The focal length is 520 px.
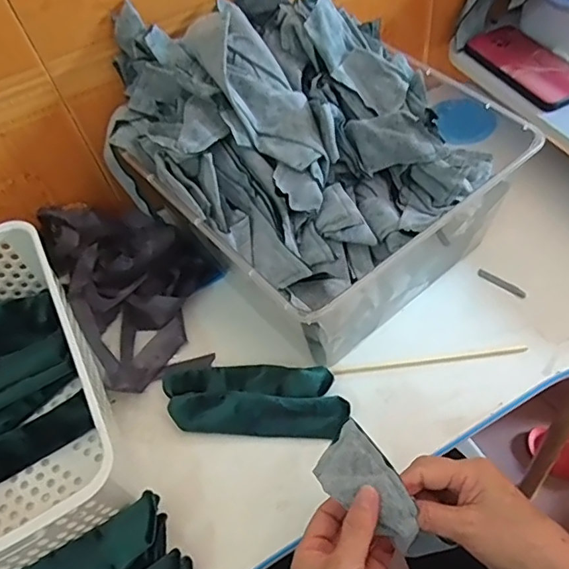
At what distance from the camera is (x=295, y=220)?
500 mm

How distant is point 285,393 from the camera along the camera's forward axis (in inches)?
19.44

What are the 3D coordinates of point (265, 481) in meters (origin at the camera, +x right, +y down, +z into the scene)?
(-0.017, 0.180, 0.465)

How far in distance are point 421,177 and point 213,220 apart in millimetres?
205

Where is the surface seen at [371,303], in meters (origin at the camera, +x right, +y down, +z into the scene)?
(0.081, 0.018, 0.480)

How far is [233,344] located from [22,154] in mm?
300

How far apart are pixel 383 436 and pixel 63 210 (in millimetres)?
424

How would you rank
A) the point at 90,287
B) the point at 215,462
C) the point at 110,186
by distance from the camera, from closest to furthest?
the point at 215,462
the point at 90,287
the point at 110,186

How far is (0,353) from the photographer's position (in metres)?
0.568

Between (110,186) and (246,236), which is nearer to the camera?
(246,236)

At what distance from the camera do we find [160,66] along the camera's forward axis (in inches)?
20.66

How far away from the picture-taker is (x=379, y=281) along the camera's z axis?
48.4 cm

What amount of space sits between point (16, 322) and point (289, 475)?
1.061 feet

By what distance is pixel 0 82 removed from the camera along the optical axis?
0.539 meters

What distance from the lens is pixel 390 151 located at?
0.501m

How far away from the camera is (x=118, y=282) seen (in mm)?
585

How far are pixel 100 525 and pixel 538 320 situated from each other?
0.452 meters

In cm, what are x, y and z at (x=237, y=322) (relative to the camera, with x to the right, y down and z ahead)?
(-5.2, 4.3, 58.7)

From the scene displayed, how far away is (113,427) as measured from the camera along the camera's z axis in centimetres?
49.9

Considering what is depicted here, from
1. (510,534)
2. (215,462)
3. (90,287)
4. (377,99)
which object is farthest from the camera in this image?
(90,287)

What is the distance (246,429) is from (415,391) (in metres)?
0.167

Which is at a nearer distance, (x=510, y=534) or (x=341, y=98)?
(x=510, y=534)

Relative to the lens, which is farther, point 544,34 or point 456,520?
point 544,34
